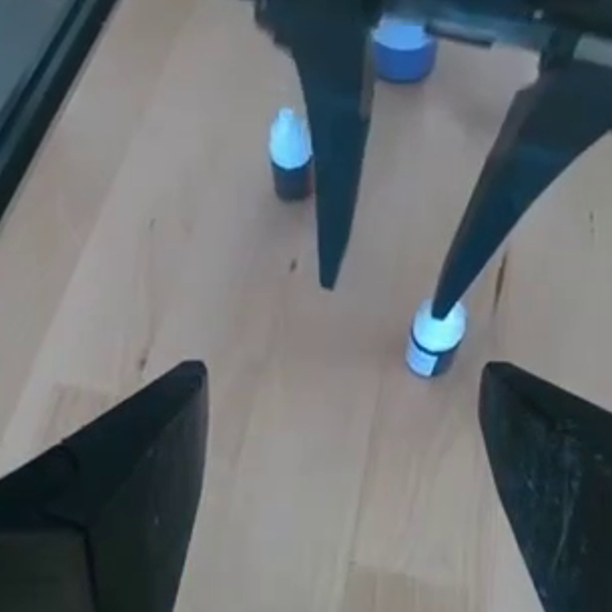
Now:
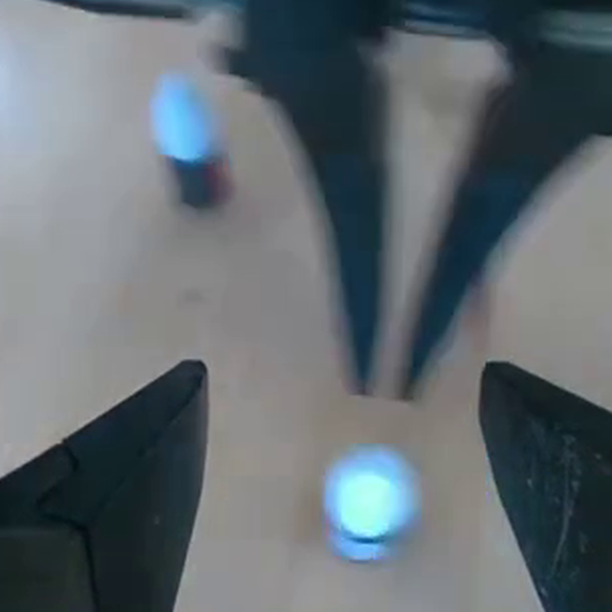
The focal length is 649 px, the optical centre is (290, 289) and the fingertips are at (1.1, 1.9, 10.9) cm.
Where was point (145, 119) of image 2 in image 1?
[265, 135]
